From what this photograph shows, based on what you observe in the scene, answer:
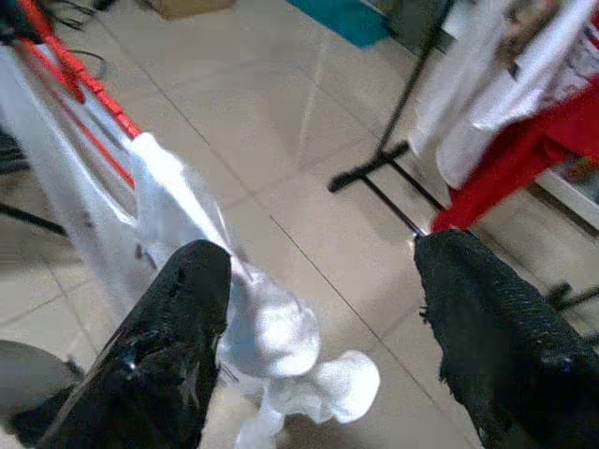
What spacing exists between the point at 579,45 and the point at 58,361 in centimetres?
96.0

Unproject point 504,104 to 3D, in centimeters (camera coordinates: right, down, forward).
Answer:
(36.1, -20.4, 65.9)

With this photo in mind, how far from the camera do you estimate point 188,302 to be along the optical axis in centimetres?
7.2

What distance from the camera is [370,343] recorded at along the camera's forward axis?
3.017ft

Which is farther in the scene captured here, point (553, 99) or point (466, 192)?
point (466, 192)

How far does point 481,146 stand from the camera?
0.792 meters

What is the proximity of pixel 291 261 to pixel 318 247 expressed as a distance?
0.091 metres

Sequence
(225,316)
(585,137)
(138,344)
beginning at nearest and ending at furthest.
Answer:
(138,344), (225,316), (585,137)

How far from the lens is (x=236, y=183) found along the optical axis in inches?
44.30

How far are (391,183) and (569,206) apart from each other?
59.9 centimetres

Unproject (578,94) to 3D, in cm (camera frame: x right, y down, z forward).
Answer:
(47.2, -21.1, 63.2)

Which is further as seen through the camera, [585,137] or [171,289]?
[585,137]

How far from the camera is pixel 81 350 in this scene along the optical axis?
843mm

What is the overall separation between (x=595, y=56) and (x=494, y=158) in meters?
0.251

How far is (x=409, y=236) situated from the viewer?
1.111 metres

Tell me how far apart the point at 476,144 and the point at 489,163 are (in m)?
0.070

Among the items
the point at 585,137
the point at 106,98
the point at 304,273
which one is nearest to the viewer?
the point at 106,98

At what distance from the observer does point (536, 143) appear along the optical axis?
0.675m

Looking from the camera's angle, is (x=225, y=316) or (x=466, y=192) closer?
(x=225, y=316)

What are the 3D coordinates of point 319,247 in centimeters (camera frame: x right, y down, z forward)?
(5.1, 7.9, 104.4)

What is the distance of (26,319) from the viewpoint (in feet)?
2.821

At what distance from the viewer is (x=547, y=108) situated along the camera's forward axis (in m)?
0.677

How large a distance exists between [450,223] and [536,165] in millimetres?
235
